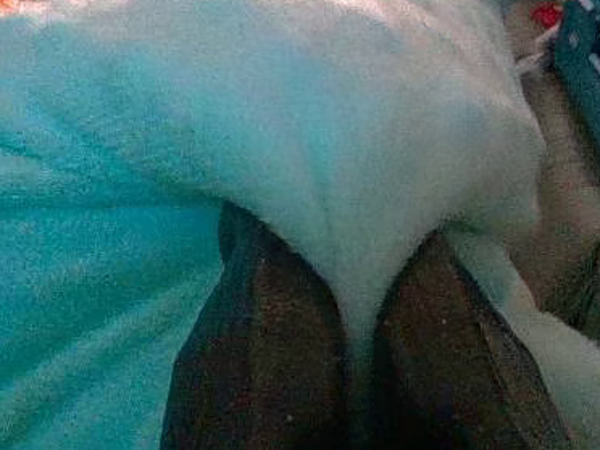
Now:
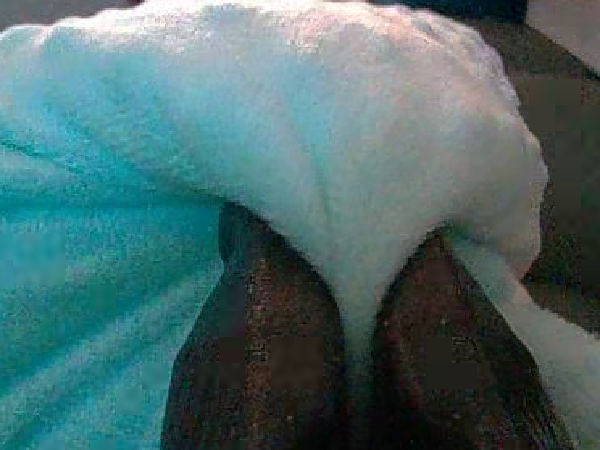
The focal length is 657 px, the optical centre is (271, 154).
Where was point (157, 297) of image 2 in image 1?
moved
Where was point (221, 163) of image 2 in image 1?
moved
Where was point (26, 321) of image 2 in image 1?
moved
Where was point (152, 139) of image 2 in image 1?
moved
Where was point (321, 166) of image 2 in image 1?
moved
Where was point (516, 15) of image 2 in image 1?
out of view
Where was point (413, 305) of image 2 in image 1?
on the gripper
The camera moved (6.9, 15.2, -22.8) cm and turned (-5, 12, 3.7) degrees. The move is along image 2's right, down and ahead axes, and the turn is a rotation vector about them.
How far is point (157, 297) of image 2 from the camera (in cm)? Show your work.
In image 1: it moved, so can't triangulate
Depth ≈ 9.6 cm
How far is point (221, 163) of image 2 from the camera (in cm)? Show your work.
In image 1: it moved, so can't triangulate
Depth ≈ 8.0 cm
